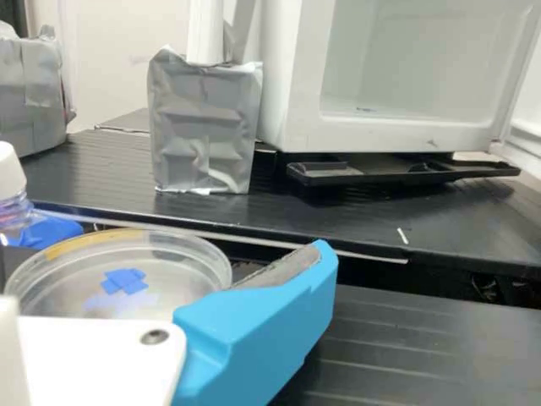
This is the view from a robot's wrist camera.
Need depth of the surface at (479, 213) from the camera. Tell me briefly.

Maybe 36.1 cm.

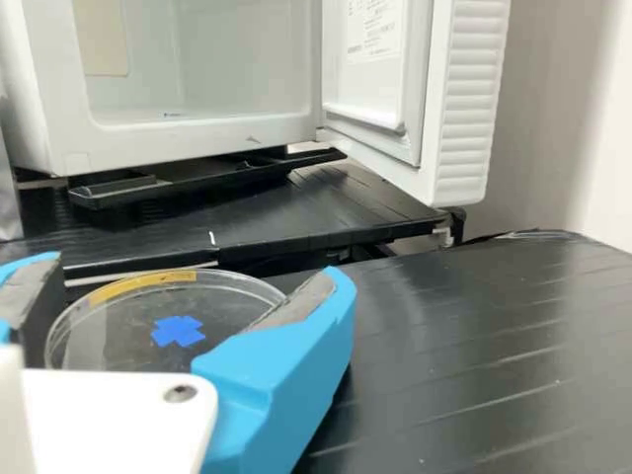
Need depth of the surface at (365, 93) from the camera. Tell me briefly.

Maybe 37.8 cm.

